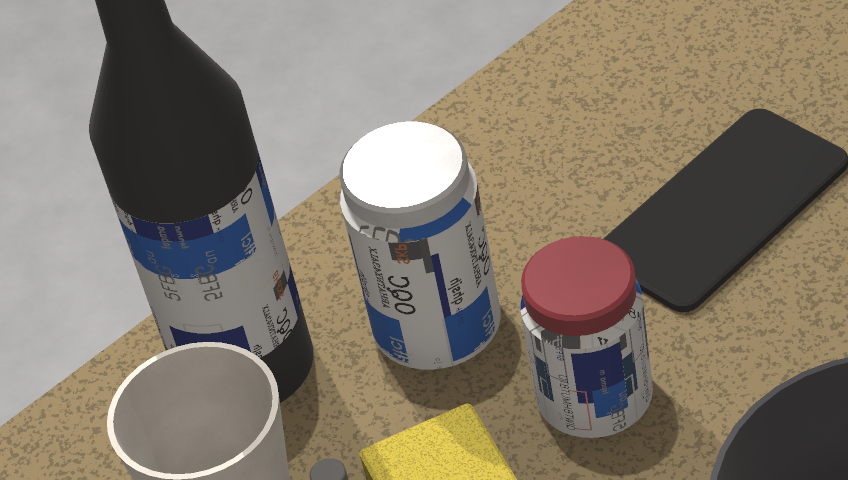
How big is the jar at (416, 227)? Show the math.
Physical size: about 13.5 cm
Edges: (391, 124), (451, 365)
Apparent size = sqrt((451 - 391)^2 + (365 - 124)^2) = 248 px
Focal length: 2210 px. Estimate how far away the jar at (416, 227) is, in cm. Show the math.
Depth = focal length * physical size / apparent size = 2210 * 13.5 / 248 = 120.3 cm
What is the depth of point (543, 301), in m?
1.07
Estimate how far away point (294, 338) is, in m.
1.16
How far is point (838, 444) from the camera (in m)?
1.06
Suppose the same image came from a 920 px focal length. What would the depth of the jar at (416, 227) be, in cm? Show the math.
Depth = focal length * physical size / apparent size = 920 * 13.5 / 248 = 50.1 cm
